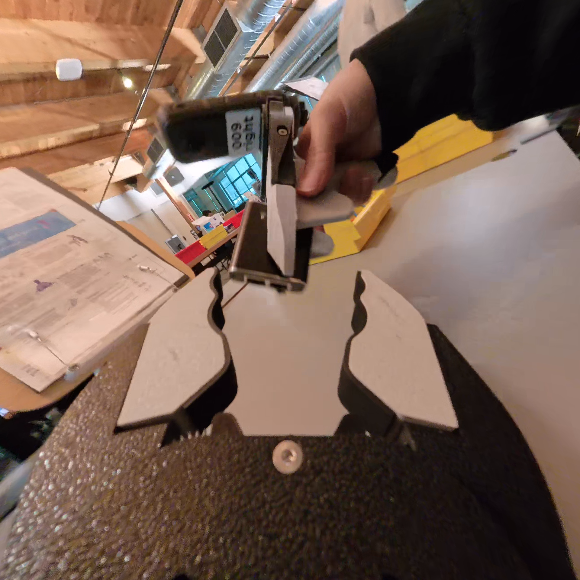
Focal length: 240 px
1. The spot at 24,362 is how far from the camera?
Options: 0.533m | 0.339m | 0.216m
0.339m
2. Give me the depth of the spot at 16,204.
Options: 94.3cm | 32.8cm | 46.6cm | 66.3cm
46.6cm
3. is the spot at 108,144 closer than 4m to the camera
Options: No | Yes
No
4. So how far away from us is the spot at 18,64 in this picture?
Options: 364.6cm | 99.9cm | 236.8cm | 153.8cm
236.8cm
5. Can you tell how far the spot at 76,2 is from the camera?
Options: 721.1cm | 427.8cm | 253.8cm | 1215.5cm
253.8cm
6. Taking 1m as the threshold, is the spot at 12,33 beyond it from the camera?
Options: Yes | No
Yes
